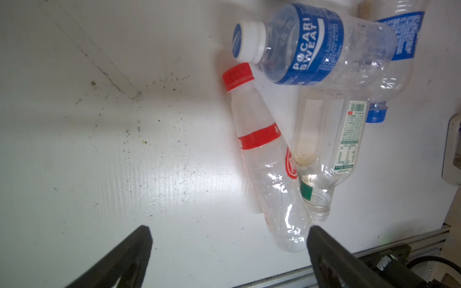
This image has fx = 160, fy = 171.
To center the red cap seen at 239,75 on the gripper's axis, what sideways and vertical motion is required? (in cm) 0.9 centimetres right and 7.3 centimetres up
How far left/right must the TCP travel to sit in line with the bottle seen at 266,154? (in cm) 3.6 centimetres right
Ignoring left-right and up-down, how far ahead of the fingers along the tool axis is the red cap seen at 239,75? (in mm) 99 millimetres
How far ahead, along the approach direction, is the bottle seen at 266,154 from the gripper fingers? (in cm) 7.4 centimetres
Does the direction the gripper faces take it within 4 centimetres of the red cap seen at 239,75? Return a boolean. false
